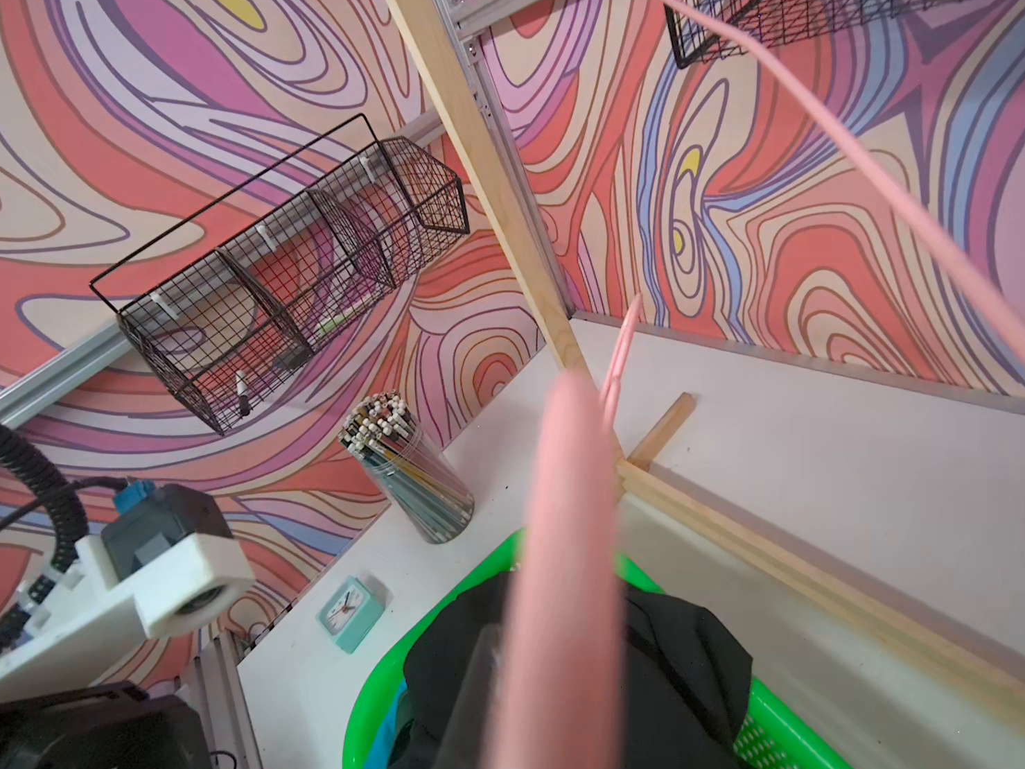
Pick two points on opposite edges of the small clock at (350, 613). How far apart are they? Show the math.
Actual span ≈ 6.5 cm
Edge pixels: (331, 597), (370, 630)
Span in pixels = sqrt((370 - 331)^2 + (630 - 597)^2) = 51 px
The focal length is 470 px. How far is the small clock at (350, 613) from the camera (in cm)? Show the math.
Distance = focal length * actual span / span in pixels = 470 * 6.5 / 51 = 59.9 cm
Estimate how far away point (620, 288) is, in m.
0.78
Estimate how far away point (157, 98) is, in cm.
48.5
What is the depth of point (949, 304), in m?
0.46
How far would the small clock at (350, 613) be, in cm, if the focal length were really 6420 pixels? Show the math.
Distance = focal length * actual span / span in pixels = 6420 * 6.5 / 51 = 818.2 cm
